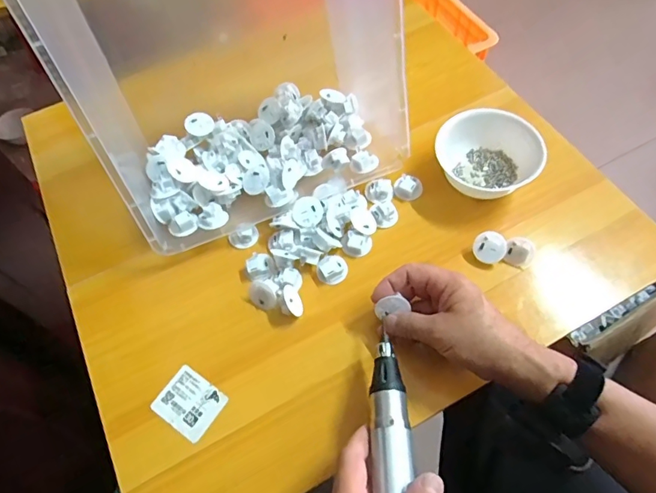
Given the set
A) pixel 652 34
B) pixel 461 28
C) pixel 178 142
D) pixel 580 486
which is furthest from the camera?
pixel 652 34

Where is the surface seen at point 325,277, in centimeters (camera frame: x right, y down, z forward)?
(-0.2, 3.2, 48.5)

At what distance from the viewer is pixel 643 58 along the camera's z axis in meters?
1.54

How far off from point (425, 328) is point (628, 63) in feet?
5.25

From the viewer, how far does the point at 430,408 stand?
43.2 centimetres

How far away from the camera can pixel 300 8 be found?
1.719 feet

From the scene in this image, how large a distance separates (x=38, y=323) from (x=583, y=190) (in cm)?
73.7

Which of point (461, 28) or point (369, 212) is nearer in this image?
point (369, 212)

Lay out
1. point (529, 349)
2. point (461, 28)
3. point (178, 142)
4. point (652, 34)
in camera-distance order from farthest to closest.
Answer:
point (652, 34) > point (461, 28) > point (178, 142) > point (529, 349)

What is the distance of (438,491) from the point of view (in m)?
0.32

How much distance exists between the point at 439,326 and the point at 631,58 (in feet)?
5.28

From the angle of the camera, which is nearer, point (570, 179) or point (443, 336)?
point (443, 336)

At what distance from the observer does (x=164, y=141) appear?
0.52m

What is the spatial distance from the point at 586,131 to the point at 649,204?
531 millimetres

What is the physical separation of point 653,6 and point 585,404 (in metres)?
1.66

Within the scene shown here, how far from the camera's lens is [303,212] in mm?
508

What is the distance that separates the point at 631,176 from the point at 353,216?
105.9 cm

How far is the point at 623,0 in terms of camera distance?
1.49 meters

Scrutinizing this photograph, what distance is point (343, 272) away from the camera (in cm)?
49.1

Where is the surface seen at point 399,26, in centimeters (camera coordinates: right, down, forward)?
(6.7, -20.5, 43.3)

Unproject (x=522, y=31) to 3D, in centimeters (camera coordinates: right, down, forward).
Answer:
(68.2, -75.4, 162.7)

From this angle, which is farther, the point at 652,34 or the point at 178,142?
the point at 652,34

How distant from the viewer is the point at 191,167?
0.51 m
